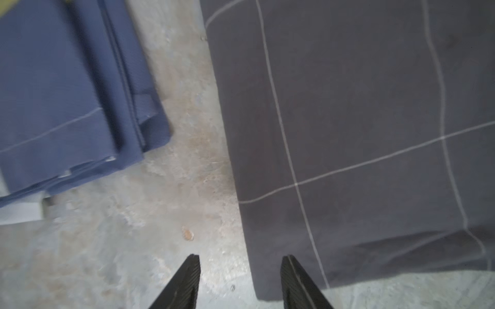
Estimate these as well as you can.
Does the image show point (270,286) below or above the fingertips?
below

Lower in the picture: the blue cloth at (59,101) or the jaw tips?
the jaw tips

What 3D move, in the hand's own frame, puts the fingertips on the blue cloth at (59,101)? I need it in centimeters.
12.7 to the left, 6.8 up, 5.9 forward

